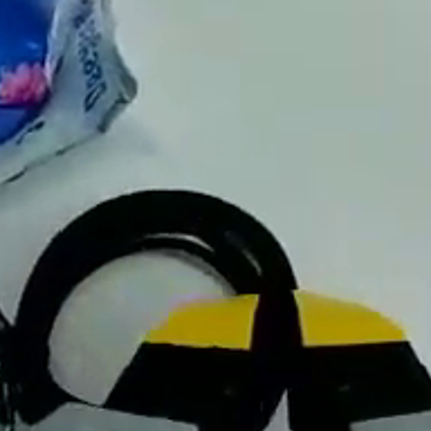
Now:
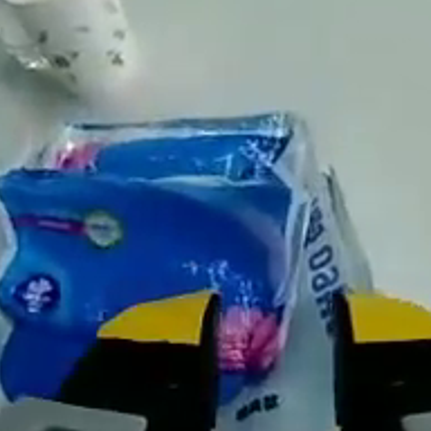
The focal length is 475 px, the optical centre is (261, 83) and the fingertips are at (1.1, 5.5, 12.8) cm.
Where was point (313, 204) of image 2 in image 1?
out of view
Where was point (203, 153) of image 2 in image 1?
out of view
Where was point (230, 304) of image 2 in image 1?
[18, 64]
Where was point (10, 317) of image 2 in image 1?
out of view
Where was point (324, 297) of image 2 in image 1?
[88, 59]
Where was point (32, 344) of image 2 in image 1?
out of view
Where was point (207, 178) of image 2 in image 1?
out of view
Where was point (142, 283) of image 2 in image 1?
out of view
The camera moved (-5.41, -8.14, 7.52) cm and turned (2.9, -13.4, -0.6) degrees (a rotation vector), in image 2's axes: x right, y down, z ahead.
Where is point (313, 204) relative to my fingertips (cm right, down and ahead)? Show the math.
Same point in image 1: out of view, so can't triangulate
Estimated depth ≈ 18.4 cm
Right of the camera = (x − centre x) × depth ÷ focal length = (313 − 261) × 18.4 ÷ 475 = 2.0 cm
Down from the camera = (y − centre y) × depth ÷ focal length = (204 − 83) × 18.4 ÷ 475 = 4.7 cm
Offset = (right, down, depth) − fingertips = (2.0, 4.7, 18.4) − (1.1, 5.5, 12.8) = (0.9, -0.8, 5.6) cm
Would closing now pinch that exact spot? no
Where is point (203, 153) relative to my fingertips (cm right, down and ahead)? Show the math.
Same point in image 1: out of view, so can't triangulate
Estimated depth ≈ 19.9 cm
Right of the camera = (x − centre x) × depth ÷ focal length = (203 − 261) × 19.9 ÷ 475 = -2.4 cm
Down from the camera = (y − centre y) × depth ÷ focal length = (153 − 83) × 19.9 ÷ 475 = 2.9 cm
Offset = (right, down, depth) − fingertips = (-2.4, 2.9, 19.9) − (1.1, 5.5, 12.8) = (-3.5, -2.6, 7.1) cm
Would closing now pinch that exact spot? no
